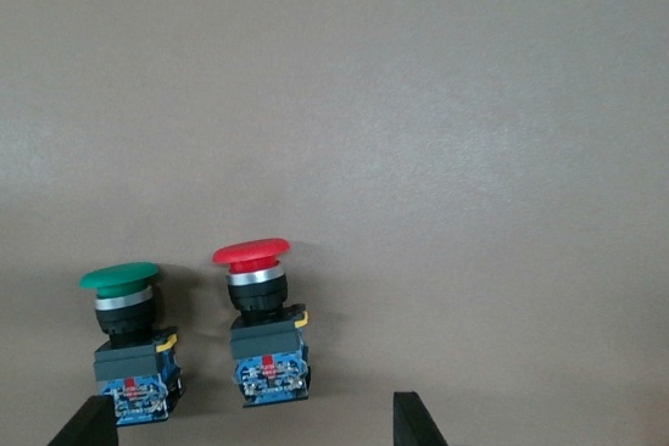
In the wrist camera view, aligning the jaws with the green-capped button at (127, 278) takes a move of 6.5 cm left and 2.9 cm up.
For the fingers to line up with the red button at (251, 256), the hand should shift 0.4 cm left.
The image puts the red button at (251, 256) at a depth of 22.1 cm.
To be level with the green-capped button at (127, 278), the gripper must still advance 7.0 cm.
From the hand camera's perspective, the red button at (251, 256) is offset from the gripper centerline by 4.1 cm up.
